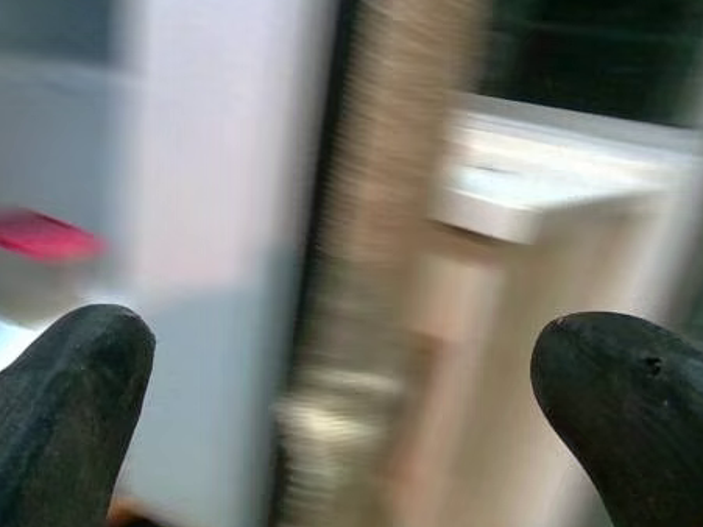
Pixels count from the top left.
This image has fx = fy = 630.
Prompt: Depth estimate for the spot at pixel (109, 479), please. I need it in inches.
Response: Approx. 3.2 in.

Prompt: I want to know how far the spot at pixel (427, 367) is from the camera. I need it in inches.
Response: Approx. 29.4 in.

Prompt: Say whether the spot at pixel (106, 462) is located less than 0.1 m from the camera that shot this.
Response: Yep.

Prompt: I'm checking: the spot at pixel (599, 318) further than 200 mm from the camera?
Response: Nope.

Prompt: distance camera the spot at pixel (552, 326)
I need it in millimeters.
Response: Approx. 100 mm.

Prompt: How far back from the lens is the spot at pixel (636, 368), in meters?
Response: Approx. 0.079 m.

